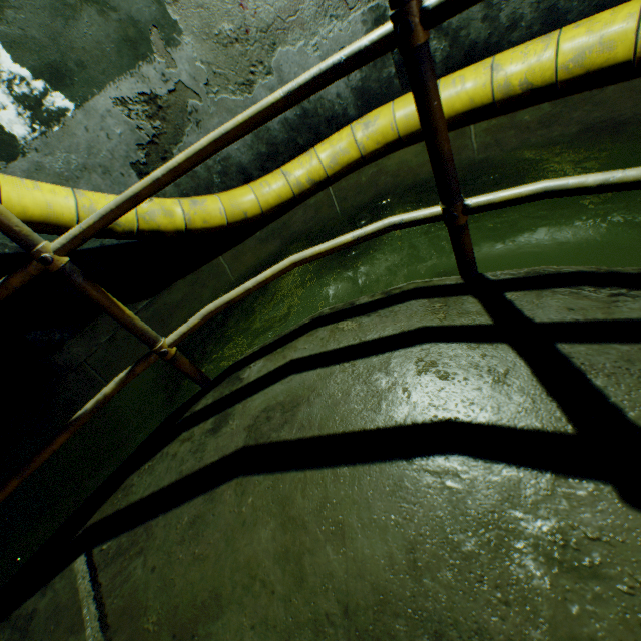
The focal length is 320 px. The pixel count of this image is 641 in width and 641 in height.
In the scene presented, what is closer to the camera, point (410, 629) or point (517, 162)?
point (410, 629)

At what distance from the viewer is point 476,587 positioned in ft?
1.93

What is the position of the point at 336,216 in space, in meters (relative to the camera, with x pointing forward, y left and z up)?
(3.80, -0.18, 1.23)

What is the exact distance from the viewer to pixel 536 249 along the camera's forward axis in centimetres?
233

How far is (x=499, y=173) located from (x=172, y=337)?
3.08 meters

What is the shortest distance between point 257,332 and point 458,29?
347 centimetres

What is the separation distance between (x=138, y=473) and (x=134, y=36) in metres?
3.97

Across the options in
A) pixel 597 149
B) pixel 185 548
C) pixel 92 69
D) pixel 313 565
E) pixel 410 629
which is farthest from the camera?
pixel 92 69

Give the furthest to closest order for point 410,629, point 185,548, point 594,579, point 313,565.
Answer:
point 185,548 → point 313,565 → point 410,629 → point 594,579

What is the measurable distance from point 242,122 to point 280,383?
0.84m

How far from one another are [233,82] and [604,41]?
3297 mm

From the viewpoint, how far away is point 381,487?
78 centimetres

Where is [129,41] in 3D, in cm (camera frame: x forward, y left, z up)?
(310, 185, 270)

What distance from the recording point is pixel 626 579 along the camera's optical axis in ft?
1.69

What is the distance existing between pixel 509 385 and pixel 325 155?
11.8 feet

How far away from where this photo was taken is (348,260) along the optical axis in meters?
3.32

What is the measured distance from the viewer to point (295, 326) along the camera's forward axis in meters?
1.38

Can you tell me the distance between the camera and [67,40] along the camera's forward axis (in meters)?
2.94

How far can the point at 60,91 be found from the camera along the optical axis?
306 cm

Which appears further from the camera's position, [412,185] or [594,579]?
[412,185]

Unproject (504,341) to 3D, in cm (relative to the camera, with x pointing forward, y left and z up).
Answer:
(89, -51, -6)

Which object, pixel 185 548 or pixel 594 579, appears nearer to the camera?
pixel 594 579

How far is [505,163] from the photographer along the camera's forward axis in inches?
115
